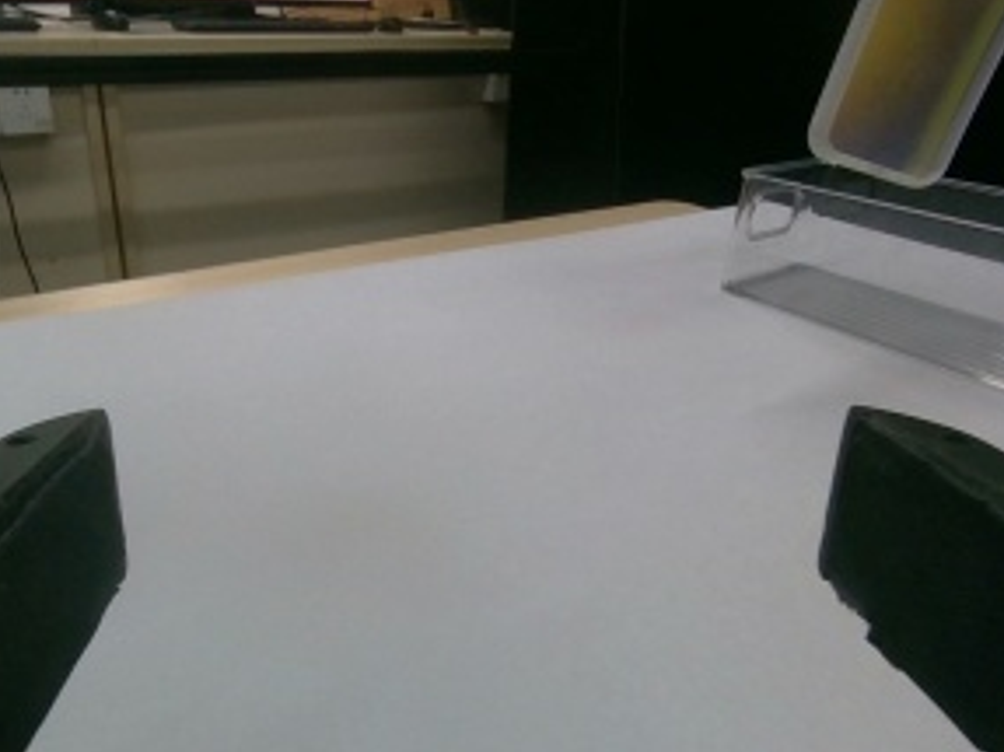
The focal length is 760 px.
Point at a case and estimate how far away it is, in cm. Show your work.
Position in the image: (918, 57)
Endpoints: (849, 25), (980, 91)
Apparent span = √((980 − 849)² + (91 − 25)²) = 147 px
Real span ≈ 5.9 cm
Depth = focal length × real span ÷ apparent span = 760 × 5.9 ÷ 147 = 30.5 cm
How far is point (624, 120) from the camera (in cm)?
138.2
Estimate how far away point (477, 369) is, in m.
0.367
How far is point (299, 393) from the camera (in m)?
0.340
